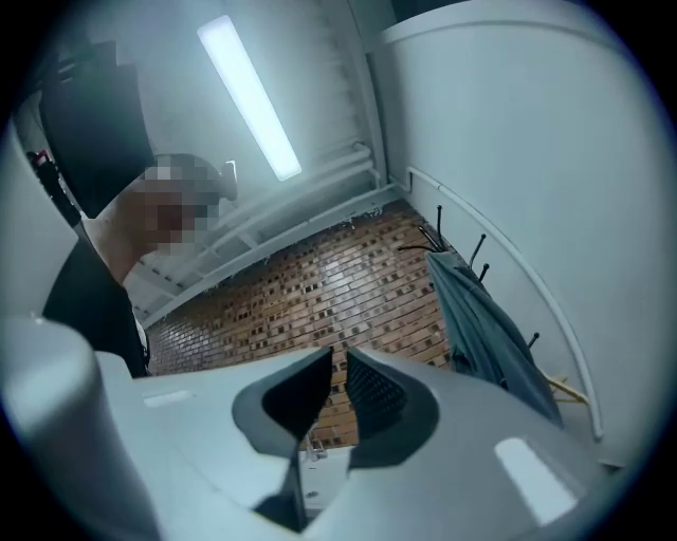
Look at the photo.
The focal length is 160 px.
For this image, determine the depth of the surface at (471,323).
It's 377 millimetres away.
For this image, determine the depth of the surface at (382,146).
It's 1244 millimetres away.
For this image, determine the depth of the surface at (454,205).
It's 870 millimetres away.
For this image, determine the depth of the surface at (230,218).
It's 1262 millimetres away.
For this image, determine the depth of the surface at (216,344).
It's 1188 millimetres away.
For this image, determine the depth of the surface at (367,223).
It's 1409 millimetres away.
